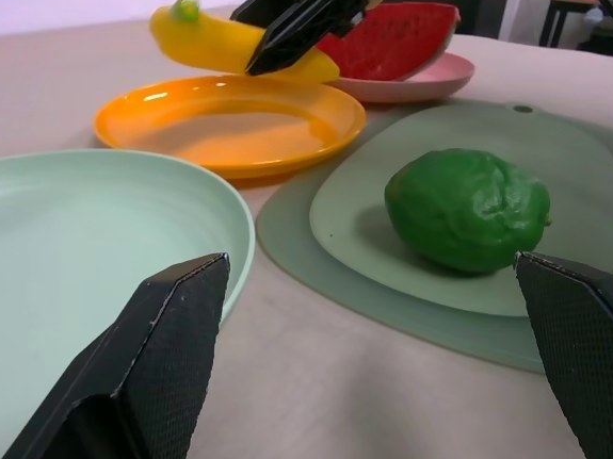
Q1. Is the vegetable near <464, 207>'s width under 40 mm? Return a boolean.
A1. false

